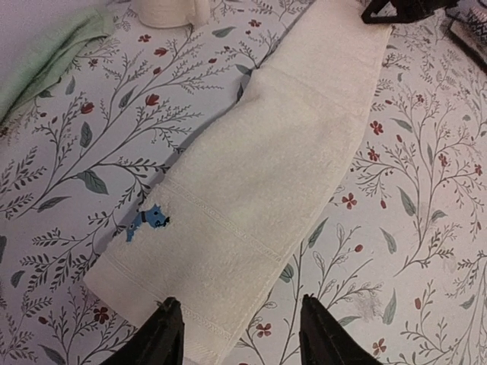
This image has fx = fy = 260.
Which one's nearer to the gripper jaws — the cream terry towel at (253, 184) or the mug?
The cream terry towel.
Work out where to send the fingers, relative to themselves, to reach the green towel at (49, 55). No need to be exact. Say it as you would aloud.
Left two hundred forty-one millimetres / up one hundred twenty-five millimetres / forward two hundred eighteen millimetres.
